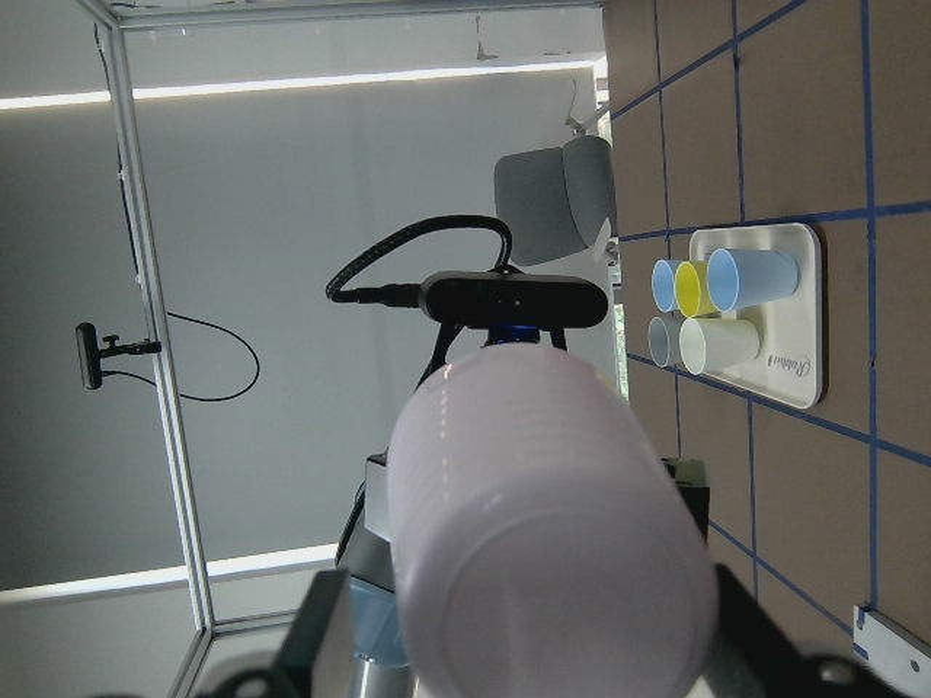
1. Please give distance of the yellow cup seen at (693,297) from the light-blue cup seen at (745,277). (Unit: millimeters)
About 134 mm.
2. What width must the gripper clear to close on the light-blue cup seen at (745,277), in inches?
Somewhere near 2.5 in.
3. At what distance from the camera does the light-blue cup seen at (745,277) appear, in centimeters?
78.5 cm, roughly.
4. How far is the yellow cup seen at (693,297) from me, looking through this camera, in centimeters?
91.8 cm.
